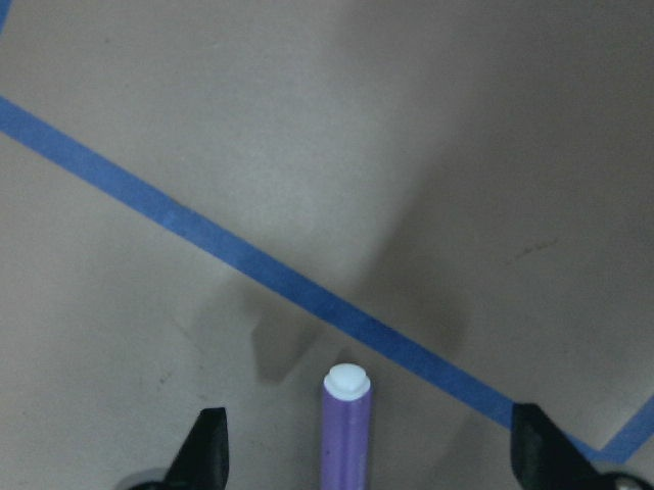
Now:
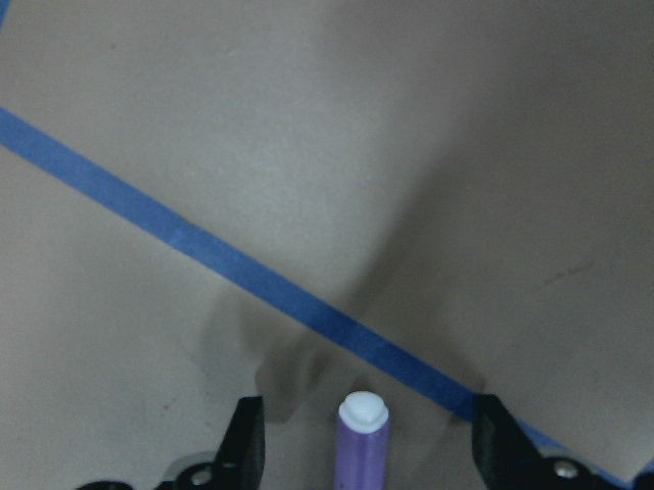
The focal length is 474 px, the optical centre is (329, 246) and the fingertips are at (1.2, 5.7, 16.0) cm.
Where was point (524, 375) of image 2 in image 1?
[498, 346]
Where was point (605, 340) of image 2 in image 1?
[571, 313]
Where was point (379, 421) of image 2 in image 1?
[361, 389]
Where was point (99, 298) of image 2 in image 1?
[98, 278]
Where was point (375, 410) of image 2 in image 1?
[358, 380]
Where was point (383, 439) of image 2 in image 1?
[366, 406]
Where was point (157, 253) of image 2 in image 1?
[151, 234]
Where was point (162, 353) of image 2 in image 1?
[157, 329]
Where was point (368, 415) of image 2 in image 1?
[351, 385]
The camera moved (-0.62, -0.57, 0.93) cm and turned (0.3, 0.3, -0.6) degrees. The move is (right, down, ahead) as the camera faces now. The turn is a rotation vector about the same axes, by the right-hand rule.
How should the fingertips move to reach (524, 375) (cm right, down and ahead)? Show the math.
Same point in image 1: (498, 346)
Lens distortion: small
With the camera's turn undone = (498, 346) rotated by (-0.3, -0.3, 0.6) degrees = (494, 350)
Shift in x = 494 - 524 = -30 px
Pixels from centre = 494 - 329 = 165 px
Depth = (focal length · move right - pixels from centre · move ahead) / shift = (474 · (-0.62) - 165 · 0.93) / (-30) = (-293.88 - 153.45) / (-30) = -447.33 / (-30) = 14.9 cm
Right of the camera = (x - centre x) · depth / focal length = (524 - 329) · 14.9 / 474 = 6.1 cm
Down from the camera = (y - centre y) · depth / focal length = (375 - 246) · 14.9 / 474 = 4.1 cm
Offset = (right, down, depth) - fingertips = (6.1, 4.1, 14.9) - (1.2, 5.7, 16.0) = (4.9, -1.6, -1.1) cm
If I closed now, would that point be between the fingertips? maybe
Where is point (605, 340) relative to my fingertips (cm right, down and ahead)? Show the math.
Same point in image 1: (571, 313)
Lens distortion: small
With the camera's turn undone = (571, 313) rotated by (-0.3, -0.3, 0.6) degrees = (567, 318)
Shift in x = 567 - 605 = -38 px
Pixels from centre = 567 - 329 = 238 px
Depth = (focal length · move right - pixels from centre · move ahead) / shift = (474 · (-0.62) - 238 · 0.93) / (-38) = (-293.88 - 221.34) / (-38) = -515.22 / (-38) = 13.6 cm
Right of the camera = (x - centre x) · depth / focal length = (605 - 329) · 13.6 / 474 = 7.9 cm
Down from the camera = (y - centre y) · depth / focal length = (340 - 246) · 13.6 / 474 = 2.7 cm
Offset = (right, down, depth) - fingertips = (7.9, 2.7, 13.6) - (1.2, 5.7, 16.0) = (6.7, -3.0, -2.4) cm
If I closed now, would that point be between the fingertips? no
